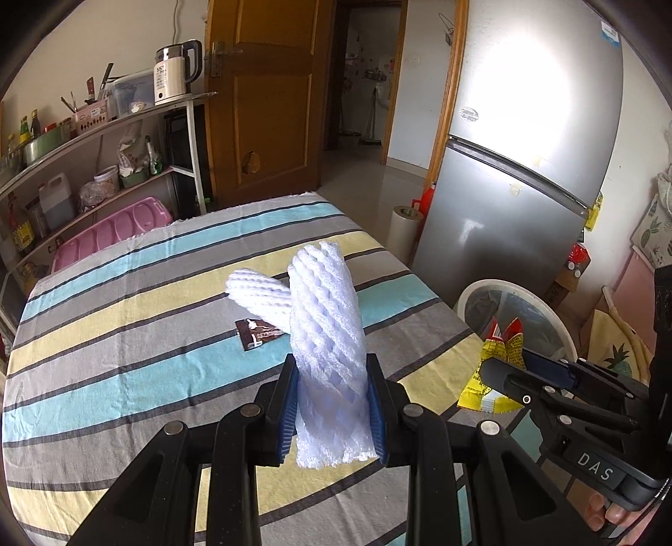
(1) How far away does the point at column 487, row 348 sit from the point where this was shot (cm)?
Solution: 14.5 centimeters.
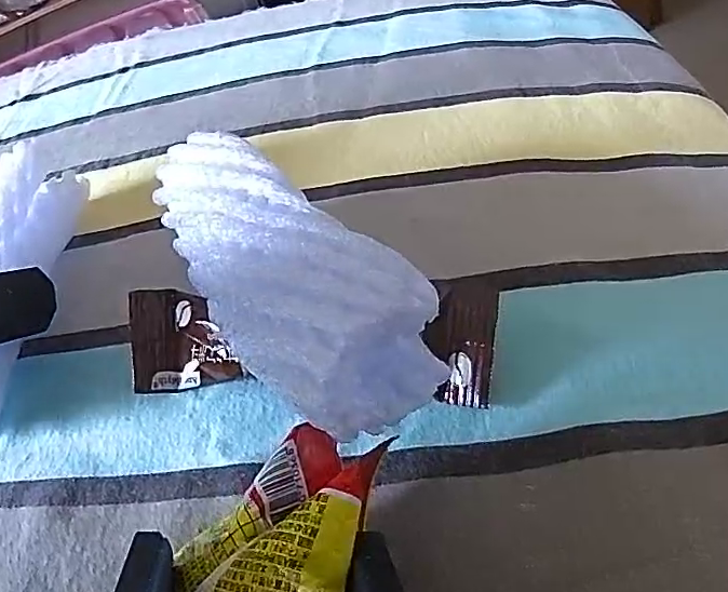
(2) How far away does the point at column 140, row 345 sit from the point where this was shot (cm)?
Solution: 15.9 centimeters.
